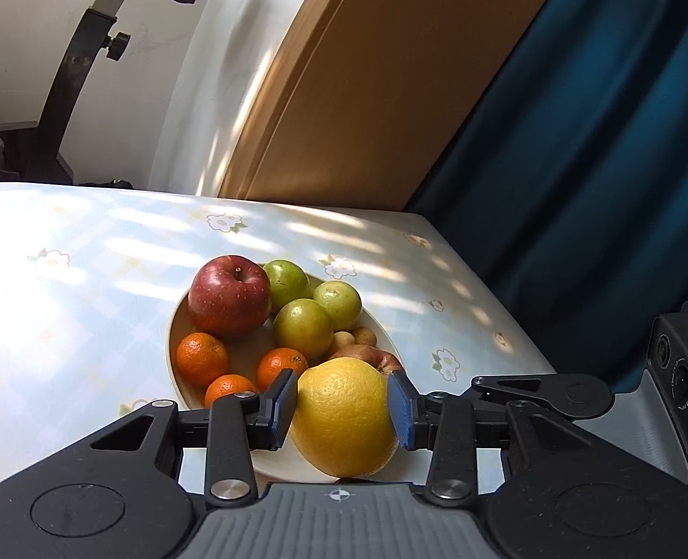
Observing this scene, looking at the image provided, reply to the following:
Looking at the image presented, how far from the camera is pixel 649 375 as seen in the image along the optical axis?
148 mm

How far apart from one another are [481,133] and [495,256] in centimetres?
22.2

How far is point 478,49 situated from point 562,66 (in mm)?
169

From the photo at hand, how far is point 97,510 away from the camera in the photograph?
0.045 metres

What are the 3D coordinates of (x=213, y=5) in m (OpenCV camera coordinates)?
(-0.294, -0.626, 0.644)

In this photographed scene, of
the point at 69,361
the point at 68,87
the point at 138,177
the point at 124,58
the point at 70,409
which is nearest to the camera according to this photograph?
the point at 70,409

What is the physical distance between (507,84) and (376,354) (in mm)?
518

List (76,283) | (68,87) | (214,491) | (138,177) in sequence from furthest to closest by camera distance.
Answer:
(138,177)
(68,87)
(76,283)
(214,491)

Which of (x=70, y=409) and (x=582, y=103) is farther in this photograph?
(x=582, y=103)

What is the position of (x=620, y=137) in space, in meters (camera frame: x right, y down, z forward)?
(0.437, -0.229, 0.441)

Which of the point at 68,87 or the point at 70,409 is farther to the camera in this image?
the point at 68,87

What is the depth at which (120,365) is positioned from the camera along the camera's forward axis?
0.724ft

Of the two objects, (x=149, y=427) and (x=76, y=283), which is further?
(x=76, y=283)

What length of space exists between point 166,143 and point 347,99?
62.9cm

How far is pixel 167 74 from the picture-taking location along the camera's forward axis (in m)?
0.783

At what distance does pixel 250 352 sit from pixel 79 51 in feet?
1.958

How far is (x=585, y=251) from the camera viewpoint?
51.9 cm

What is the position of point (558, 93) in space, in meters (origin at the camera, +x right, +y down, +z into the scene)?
(0.360, -0.314, 0.495)

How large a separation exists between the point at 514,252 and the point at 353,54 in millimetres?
432

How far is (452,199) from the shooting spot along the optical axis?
0.667m

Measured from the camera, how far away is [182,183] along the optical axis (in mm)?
720

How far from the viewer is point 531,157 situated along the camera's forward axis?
0.558m

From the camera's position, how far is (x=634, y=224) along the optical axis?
1.500 feet
